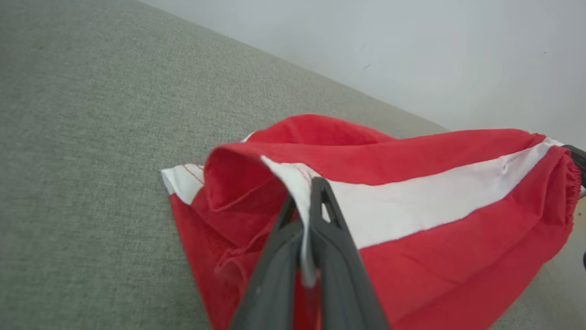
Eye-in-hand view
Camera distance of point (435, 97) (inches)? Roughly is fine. 24 in
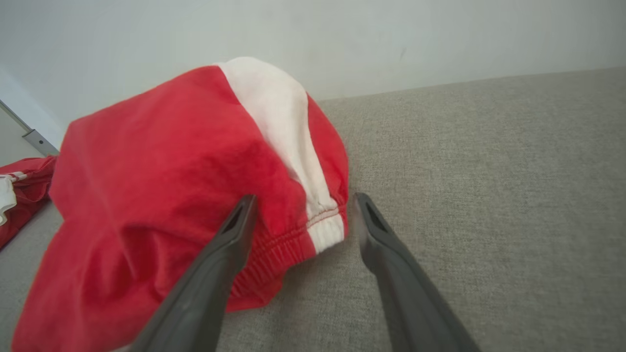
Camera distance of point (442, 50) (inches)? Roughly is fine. 14 in
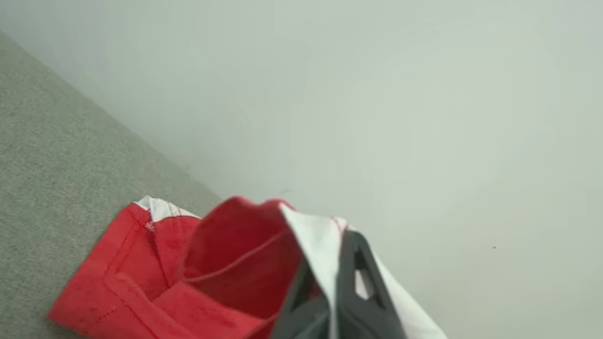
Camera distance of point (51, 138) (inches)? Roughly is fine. 10 in
